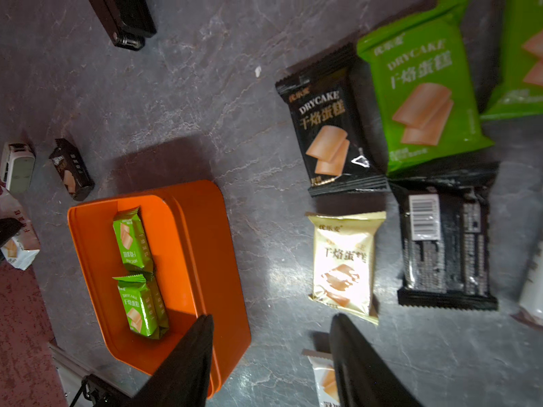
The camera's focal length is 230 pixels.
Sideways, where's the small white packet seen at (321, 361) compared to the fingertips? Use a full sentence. The arm's lateral step to align the jaws with the small white packet seen at (321, 361) is 44 mm to the right.
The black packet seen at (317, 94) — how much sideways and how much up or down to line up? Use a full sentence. Centering the claw on the black packet seen at (317, 94) means moving it 31 mm to the right and 78 mm up.
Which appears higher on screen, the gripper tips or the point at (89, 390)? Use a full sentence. The gripper tips are higher in the camera image.
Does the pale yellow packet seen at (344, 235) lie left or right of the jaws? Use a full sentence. To line up with the pale yellow packet seen at (344, 235), the gripper must shift right.
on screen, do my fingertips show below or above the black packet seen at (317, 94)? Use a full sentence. The fingertips appear below the black packet seen at (317, 94) in the image.
